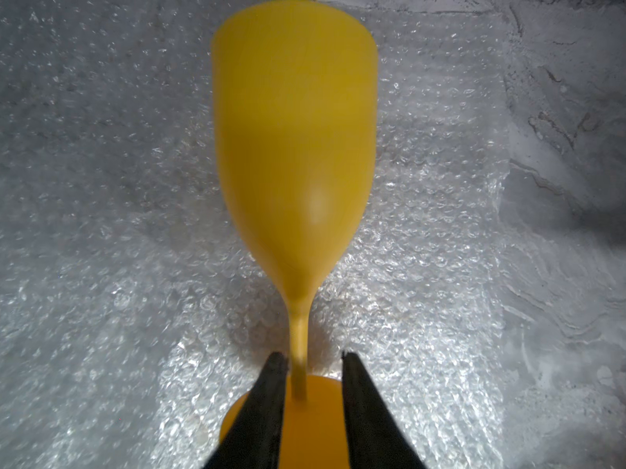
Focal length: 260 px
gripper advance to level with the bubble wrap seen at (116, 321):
2in.
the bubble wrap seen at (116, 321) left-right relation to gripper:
Left.
